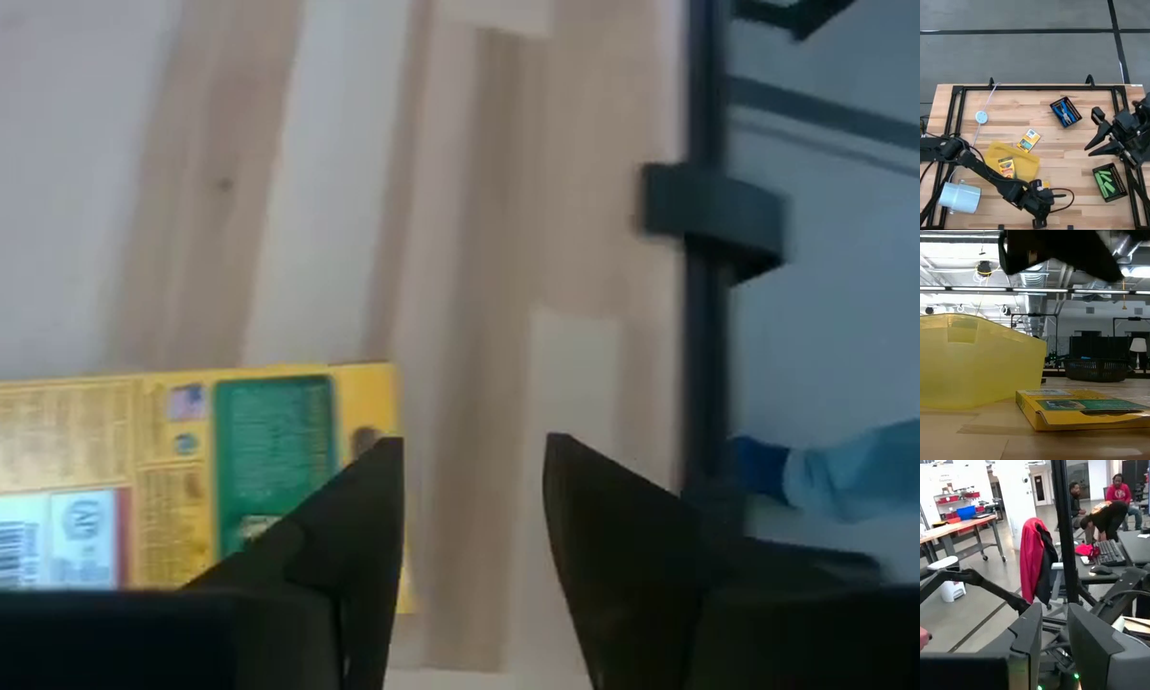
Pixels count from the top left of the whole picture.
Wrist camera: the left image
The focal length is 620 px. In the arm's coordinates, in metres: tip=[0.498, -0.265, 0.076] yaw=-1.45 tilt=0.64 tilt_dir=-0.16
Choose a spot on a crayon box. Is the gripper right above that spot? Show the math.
Crayon box: pixel (171, 478)
Where the gripper would land: (404, 484)
Offset right in the image ~ -0.064 m
Offset up in the image ~ 0.001 m
Image right, in the arm's axes = (cos(yaw), sin(yaw)) = (cos(-1.45), sin(-1.45)) = (0.121, -0.993)
Image up, in the arm's axes = (-sin(yaw), cos(yaw)) = (0.993, 0.121)
Move = offset right * image right + offset up * image up = -0.064 * (0.121, -0.993) + 0.001 * (0.993, 0.121) = (-0.007, 0.064) m
Goal = tip + move = (0.498, -0.265) + (-0.007, 0.064) = (0.491, -0.201) m
Distance to move = sqrt((-0.007)**2 + 0.064**2) = 0.064 m
Lined up (within 0.02 m)? 0.064 >= 0.02, so no
